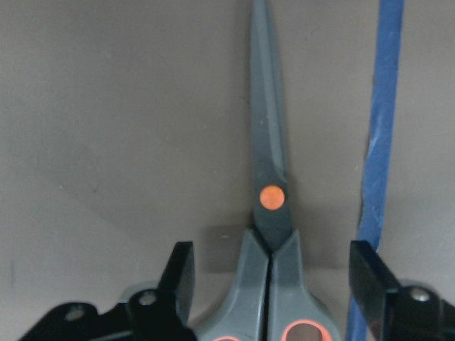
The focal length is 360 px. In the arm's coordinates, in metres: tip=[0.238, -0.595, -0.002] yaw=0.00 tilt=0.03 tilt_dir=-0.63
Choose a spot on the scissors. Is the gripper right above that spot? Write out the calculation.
Scissors: pixel (269, 301)
Going straight down, the gripper lands at: (270, 284)
Offset right in the image ≈ -0.002 m
Offset up in the image ≈ -0.002 m
Image right, in the arm's axes = (cos(yaw), sin(yaw)) = (cos(0.00), sin(0.00)) = (1.000, 0.000)
Image up, in the arm's axes = (-sin(yaw), cos(yaw)) = (0.000, 1.000)
Move = offset right × image right + offset up × image up = -0.002 × (1.000, 0.000) + (-0.002) × (0.000, 1.000) = (-0.002, -0.002) m
Goal = tip + move = (0.238, -0.595) + (-0.002, -0.002) = (0.236, -0.597) m
Length of the move = √((-0.002)² + (-0.002)²) = 0.003 m
Lined up (within 0.02 m)? 0.003 < 0.02, so yes
